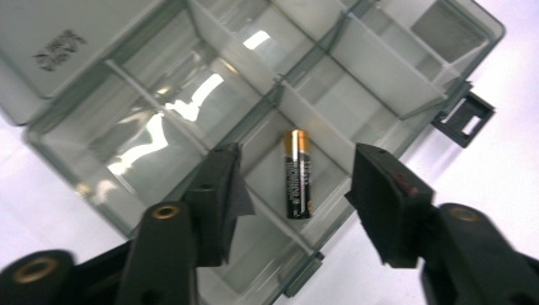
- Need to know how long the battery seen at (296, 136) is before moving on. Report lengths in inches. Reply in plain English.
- At its longest, the battery seen at (296, 136) measures roughly 1.9 inches.
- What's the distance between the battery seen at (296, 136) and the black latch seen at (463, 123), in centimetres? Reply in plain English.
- In the real scene, the battery seen at (296, 136) and the black latch seen at (463, 123) are separated by 8.9 centimetres, point to point.
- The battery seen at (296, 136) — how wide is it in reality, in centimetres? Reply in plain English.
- The width of the battery seen at (296, 136) is 1.2 centimetres.
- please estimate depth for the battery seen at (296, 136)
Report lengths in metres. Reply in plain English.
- In this image, the depth of the battery seen at (296, 136) is roughly 0.152 metres.
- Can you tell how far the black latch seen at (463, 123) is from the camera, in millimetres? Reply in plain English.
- From where the picture was taken, the black latch seen at (463, 123) is about 146 millimetres away.
